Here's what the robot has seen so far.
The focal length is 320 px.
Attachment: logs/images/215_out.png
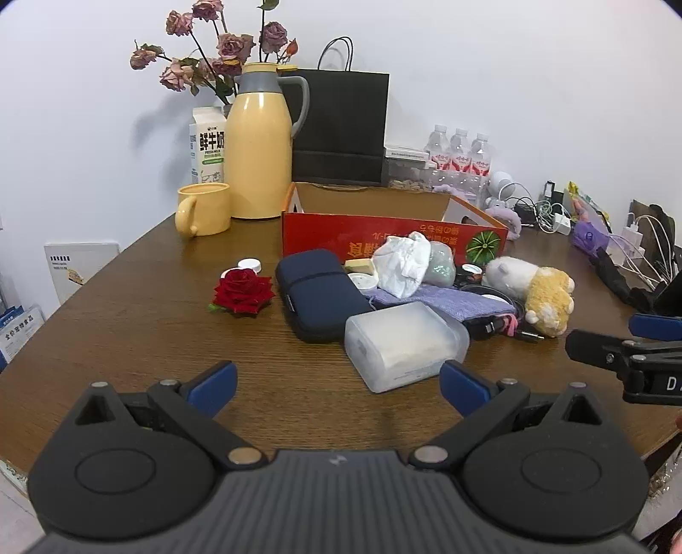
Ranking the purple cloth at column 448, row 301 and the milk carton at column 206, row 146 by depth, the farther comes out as the milk carton.
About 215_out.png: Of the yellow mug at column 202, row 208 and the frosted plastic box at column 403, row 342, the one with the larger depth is the yellow mug.
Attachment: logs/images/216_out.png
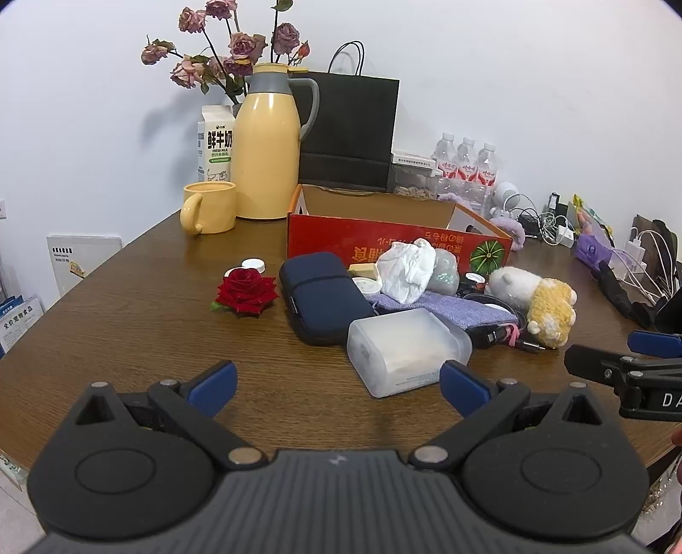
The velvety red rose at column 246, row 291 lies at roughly 11.5 inches from the camera.
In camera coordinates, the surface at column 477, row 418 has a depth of 2.9 inches.
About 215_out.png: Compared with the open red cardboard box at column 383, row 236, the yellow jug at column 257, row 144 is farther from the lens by 4.7 inches.
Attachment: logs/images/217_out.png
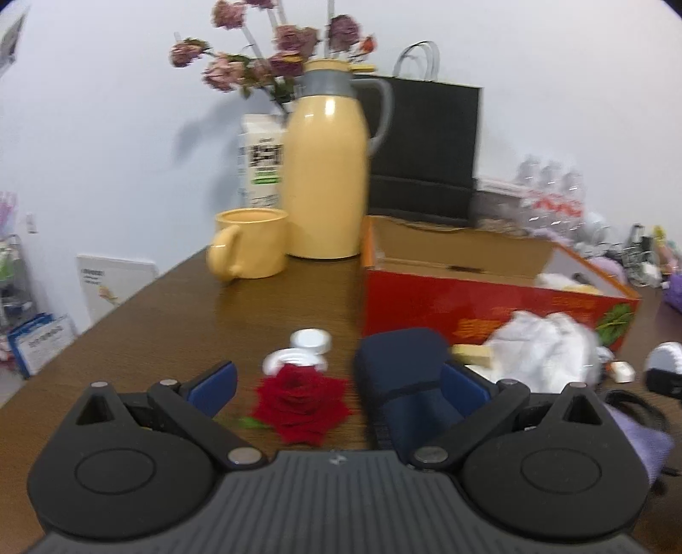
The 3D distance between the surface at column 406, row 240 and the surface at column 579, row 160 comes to 21.6 inches.
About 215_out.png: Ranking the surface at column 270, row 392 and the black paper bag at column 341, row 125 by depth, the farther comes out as the black paper bag at column 341, row 125.
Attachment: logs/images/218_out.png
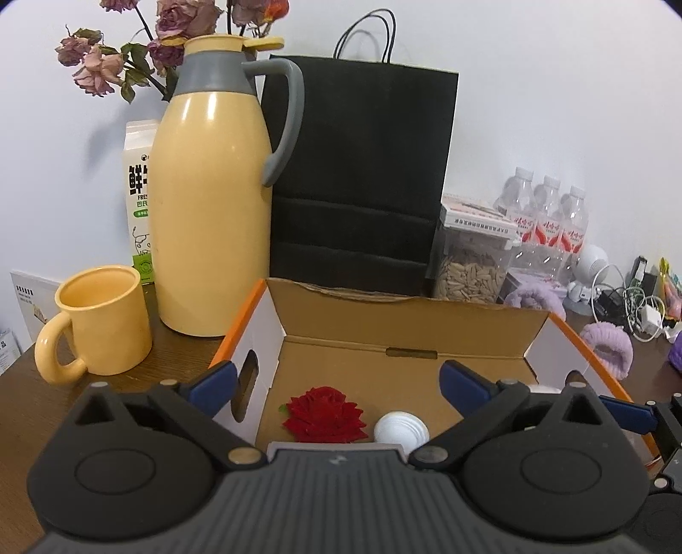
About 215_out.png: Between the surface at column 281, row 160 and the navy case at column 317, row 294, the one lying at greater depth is the surface at column 281, row 160.
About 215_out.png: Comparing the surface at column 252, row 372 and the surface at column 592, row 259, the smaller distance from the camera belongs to the surface at column 252, row 372.
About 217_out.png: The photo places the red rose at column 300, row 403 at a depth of 6.6 inches.
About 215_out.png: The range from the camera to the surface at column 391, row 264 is 14.1 inches.
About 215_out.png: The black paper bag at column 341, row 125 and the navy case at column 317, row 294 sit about 20.2 inches from each other.
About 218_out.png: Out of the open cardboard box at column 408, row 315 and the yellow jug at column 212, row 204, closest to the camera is the yellow jug.
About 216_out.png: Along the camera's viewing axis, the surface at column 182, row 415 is 2.9 inches out.
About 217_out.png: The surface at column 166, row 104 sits 25.6 inches from the camera.
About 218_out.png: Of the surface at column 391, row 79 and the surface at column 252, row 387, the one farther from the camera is the surface at column 391, row 79.
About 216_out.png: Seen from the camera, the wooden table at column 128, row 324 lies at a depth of 10.4 inches.
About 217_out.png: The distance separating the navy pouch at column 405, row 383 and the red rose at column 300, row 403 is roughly 2.6 inches.
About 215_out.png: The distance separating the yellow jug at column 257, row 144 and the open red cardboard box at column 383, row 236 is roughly 12.0 inches.
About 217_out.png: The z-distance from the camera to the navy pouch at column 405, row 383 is 7.5 inches.
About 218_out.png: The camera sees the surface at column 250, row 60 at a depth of 9.7 inches.
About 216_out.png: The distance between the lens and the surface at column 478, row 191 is 30.7 inches.
